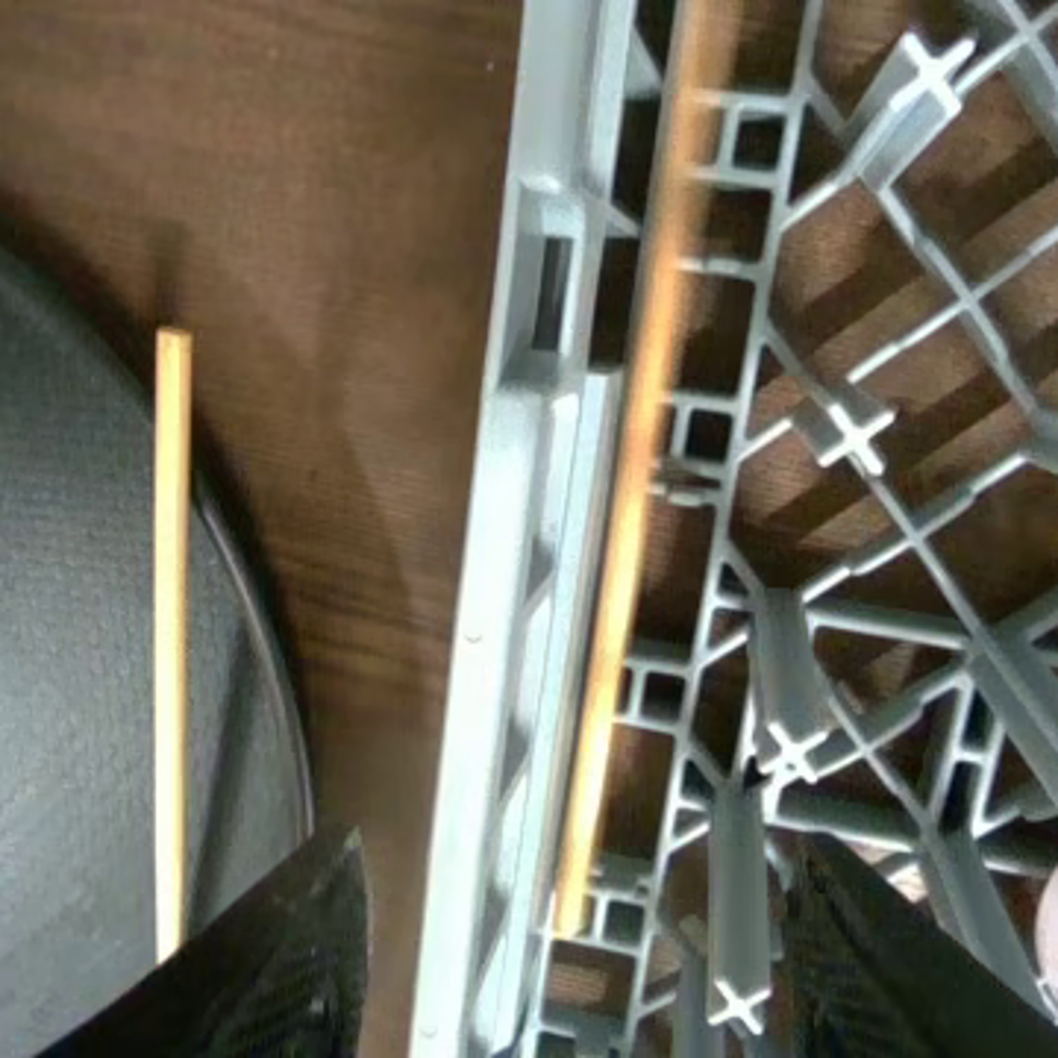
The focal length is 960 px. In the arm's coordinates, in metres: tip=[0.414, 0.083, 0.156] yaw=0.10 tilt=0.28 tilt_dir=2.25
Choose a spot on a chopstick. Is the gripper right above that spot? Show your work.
Chopstick: pixel (171, 339)
Going straight down, the gripper lands at: (667, 552)
Error right in the image ~ -0.123 m
Error up in the image ~ 0.053 m
Image right, in the arm's axes = (cos(yaw), sin(yaw)) = (cos(0.10), sin(0.10)) = (0.995, 0.100)
Image up, in the arm's axes = (-sin(yaw), cos(yaw)) = (-0.100, 0.995)
Move = error right * image right + error up * image up = -0.123 * (0.995, 0.100) + 0.053 * (-0.100, 0.995) = (-0.128, 0.040) m
New position = tip + move = (0.414, 0.083) + (-0.128, 0.040) = (0.286, 0.123) m
Length of the move = sqrt((-0.128)**2 + 0.040**2) = 0.134 m
Lined up (within 0.02 m)? 0.134 >= 0.02, so no
